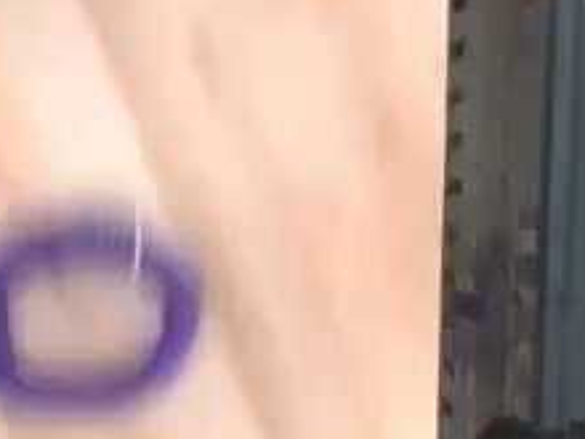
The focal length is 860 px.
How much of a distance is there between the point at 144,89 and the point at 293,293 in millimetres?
68

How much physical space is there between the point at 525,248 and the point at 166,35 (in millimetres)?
169

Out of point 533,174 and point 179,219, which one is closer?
point 533,174

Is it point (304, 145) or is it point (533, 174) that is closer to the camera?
point (533, 174)

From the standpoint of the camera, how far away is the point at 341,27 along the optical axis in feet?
0.885

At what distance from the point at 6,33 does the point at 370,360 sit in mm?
128

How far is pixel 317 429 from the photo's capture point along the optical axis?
247 mm

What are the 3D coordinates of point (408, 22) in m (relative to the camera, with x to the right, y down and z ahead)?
(0.037, -0.061, 0.277)

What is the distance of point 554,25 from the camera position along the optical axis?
3.90 inches

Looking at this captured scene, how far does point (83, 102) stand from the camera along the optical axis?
0.243 m

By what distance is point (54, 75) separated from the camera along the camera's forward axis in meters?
0.242

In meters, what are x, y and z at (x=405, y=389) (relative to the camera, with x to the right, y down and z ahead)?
(0.034, 0.051, 0.257)

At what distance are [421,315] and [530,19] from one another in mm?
166

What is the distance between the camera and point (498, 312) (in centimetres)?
11.3

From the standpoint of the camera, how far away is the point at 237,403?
0.793 ft

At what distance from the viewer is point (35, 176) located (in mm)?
237

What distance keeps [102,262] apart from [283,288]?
4.8 centimetres

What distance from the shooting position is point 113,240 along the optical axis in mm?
239

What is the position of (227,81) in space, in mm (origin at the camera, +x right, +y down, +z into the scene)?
(-17, -38, 256)

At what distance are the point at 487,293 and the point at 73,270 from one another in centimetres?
14.1
